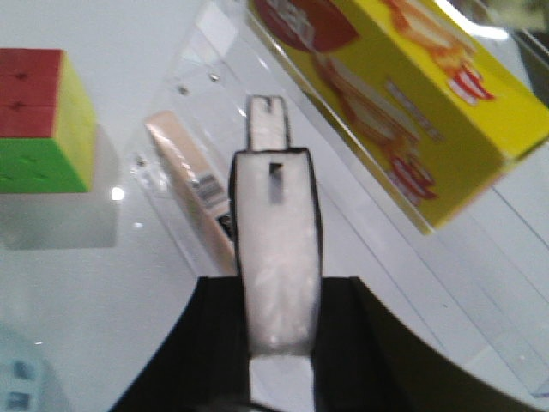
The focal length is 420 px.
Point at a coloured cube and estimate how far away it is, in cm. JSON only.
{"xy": [46, 111], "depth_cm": 32.5}
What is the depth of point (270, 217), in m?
0.10
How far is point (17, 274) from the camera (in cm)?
36.0
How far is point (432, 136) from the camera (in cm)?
20.8
